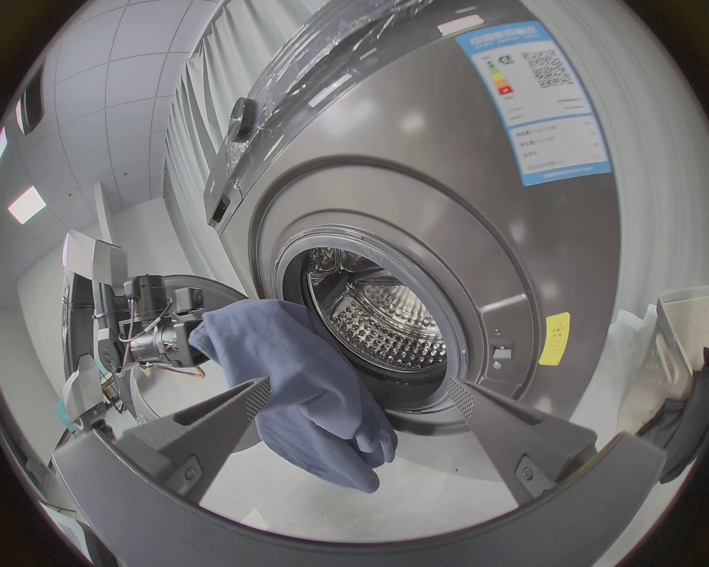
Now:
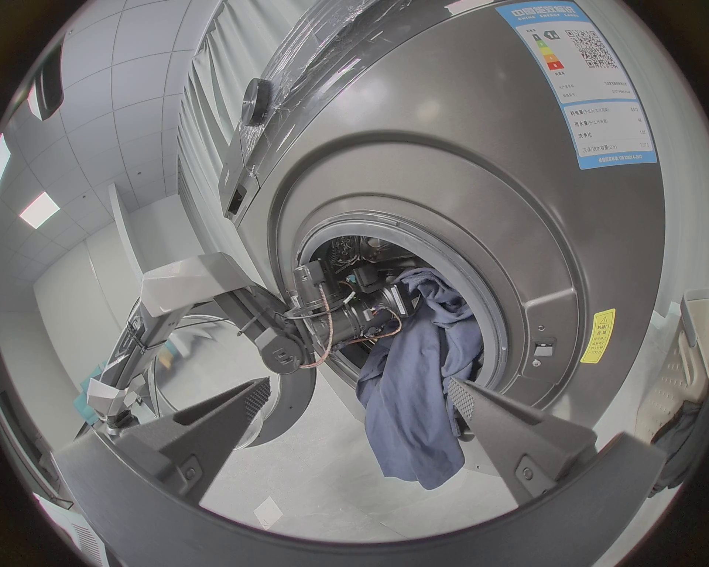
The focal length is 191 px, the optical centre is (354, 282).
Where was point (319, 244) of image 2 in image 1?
[295, 254]
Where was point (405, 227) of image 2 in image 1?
[369, 241]
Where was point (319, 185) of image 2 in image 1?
[296, 200]
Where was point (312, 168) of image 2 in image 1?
[290, 185]
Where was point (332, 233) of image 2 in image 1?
[307, 244]
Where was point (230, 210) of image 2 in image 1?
[214, 219]
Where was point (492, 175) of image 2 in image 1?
[443, 194]
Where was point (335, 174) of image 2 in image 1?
[309, 191]
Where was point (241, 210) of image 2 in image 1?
[225, 218]
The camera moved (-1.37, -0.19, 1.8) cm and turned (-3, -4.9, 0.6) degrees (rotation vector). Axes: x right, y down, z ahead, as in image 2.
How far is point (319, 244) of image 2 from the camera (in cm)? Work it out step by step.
Same point in image 1: (295, 254)
Lens distortion: small
Without the rotation = (295, 254) rotated by (3, 4.9, -0.6) degrees = (312, 245)
Shift in x = 312 − 319 = -7 px, too small to triangulate
Depth by eye ≈ 23.6 cm
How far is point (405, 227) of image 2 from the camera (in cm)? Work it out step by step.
Same point in image 1: (369, 241)
Lens distortion: small
Without the rotation = (369, 241) rotated by (3, 4.9, -0.6) degrees = (385, 230)
Shift in x = 385 − 405 = -20 px
Pixels from centre = 385 − 354 = 31 px
Depth = (focal length × move right − pixels from centre × move ahead) / shift = (191 × (-1.37) − 31 × 1.8) / (-20) = (-261.67 − 55.8) / (-20) = -317.47 / (-20) = 15.9 cm
